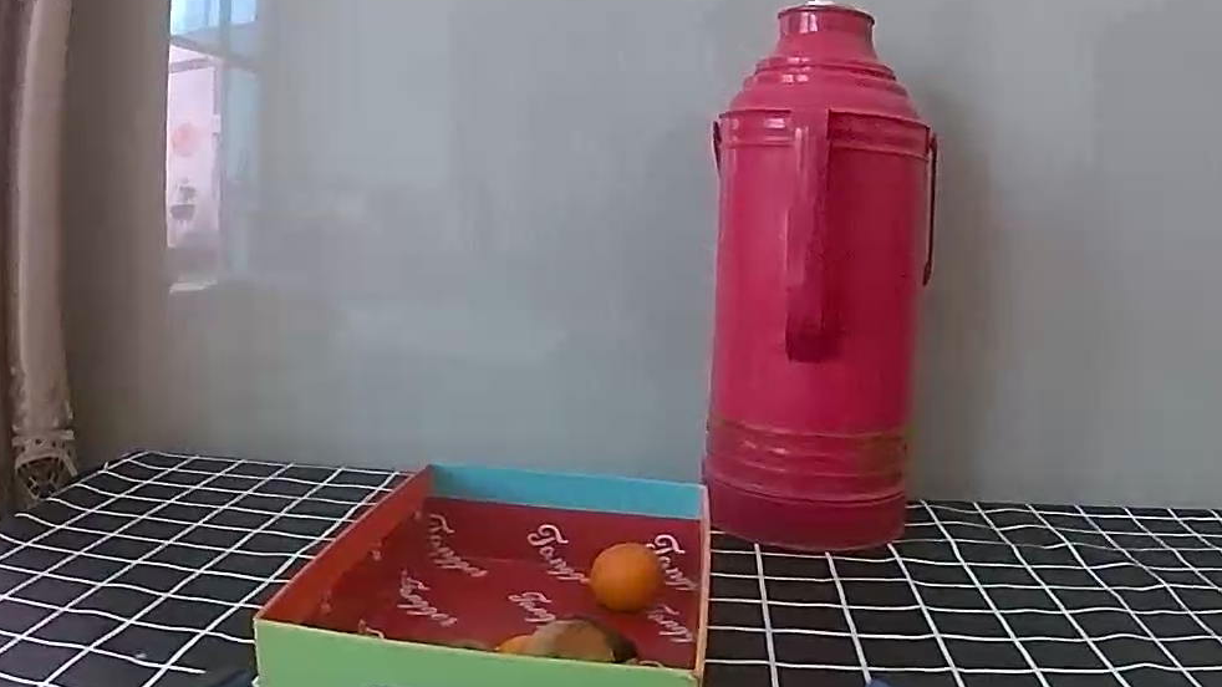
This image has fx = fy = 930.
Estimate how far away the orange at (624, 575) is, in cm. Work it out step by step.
Real size ~ 3.9 cm
Edge pixels: (608, 546), (644, 611)
Size in pixels = sqrt((644 - 608)**2 + (611 - 546)**2) = 74 px
Depth = focal length * real size / size in pixels = 930 * 3.9 / 74 = 49.0 cm
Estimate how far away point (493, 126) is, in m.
0.707
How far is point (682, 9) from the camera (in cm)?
66.8
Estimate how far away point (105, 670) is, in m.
0.385
